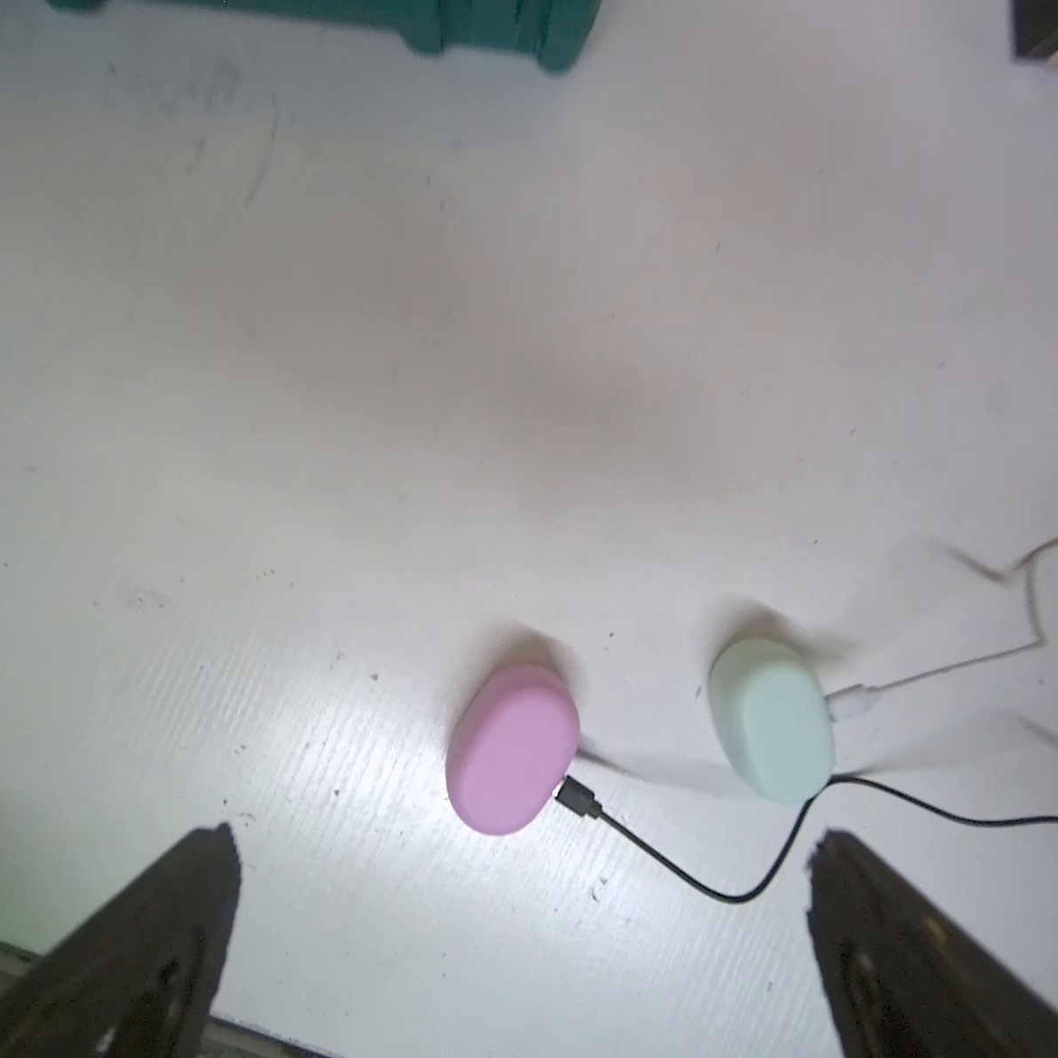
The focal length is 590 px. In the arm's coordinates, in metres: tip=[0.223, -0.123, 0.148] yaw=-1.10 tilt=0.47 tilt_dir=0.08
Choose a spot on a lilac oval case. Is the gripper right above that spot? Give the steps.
Lilac oval case: at (516, 736)
Spot straight below the gripper: (452, 650)
Error right in the picture ≈ 0.023 m
Error up in the picture ≈ -0.028 m
Picture right, in the arm's axes = (cos(yaw), sin(yaw)) = (cos(-1.10), sin(-1.10)) = (0.454, -0.891)
Picture up, in the arm's axes = (-sin(yaw), cos(yaw)) = (0.891, 0.454)
Move = error right * picture right + error up * picture up = 0.023 * (0.454, -0.891) + (-0.028) * (0.891, 0.454) = (-0.015, -0.033) m
Goal = tip + move = (0.223, -0.123) + (-0.015, -0.033) = (0.208, -0.156) m
Distance to move = sqrt((-0.015)^2 + (-0.033)^2) = 0.036 m
Lined up (within 0.02 m)? 0.036 >= 0.02, so no
